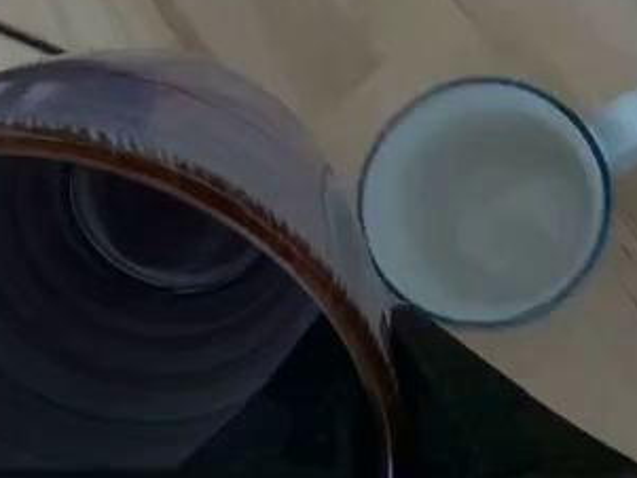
depth from camera for the spot at (174, 138)
I need it in millimetres.
=> 77
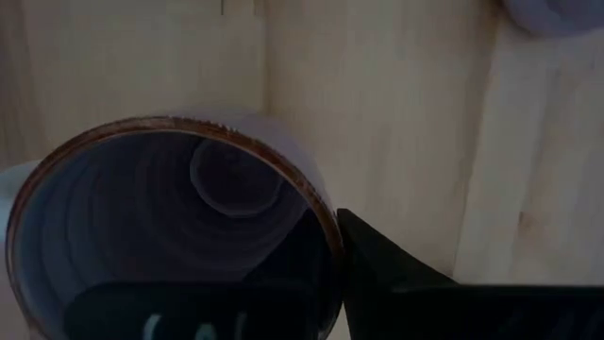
depth from camera for the spot at (37, 154)
I need it in millimetres.
=> 156
